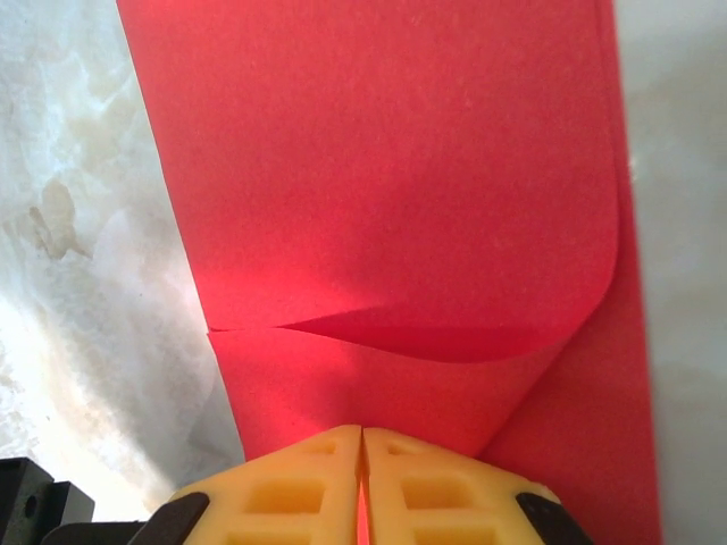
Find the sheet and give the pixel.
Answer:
(386, 170)

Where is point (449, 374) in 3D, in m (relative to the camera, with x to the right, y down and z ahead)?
(0.014, 0.016, 0.073)

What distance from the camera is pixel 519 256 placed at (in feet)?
0.206

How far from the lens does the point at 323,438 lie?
0.082 meters

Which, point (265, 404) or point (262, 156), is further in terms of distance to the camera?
point (265, 404)

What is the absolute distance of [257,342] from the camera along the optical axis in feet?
0.333

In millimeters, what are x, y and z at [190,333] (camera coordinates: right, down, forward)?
(-47, 15, 121)

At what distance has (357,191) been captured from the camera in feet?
0.248

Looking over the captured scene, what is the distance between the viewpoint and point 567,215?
58mm

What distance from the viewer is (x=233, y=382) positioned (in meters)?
0.111

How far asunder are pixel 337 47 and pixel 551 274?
47 millimetres

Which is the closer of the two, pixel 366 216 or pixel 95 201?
pixel 366 216

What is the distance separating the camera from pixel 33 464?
0.393 feet

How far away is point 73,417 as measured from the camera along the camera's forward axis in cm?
20.0

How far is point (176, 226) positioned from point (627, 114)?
0.322 ft

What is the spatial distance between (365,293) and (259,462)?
1.32 inches

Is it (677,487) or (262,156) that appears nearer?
(677,487)

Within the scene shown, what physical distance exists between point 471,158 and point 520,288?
20 millimetres
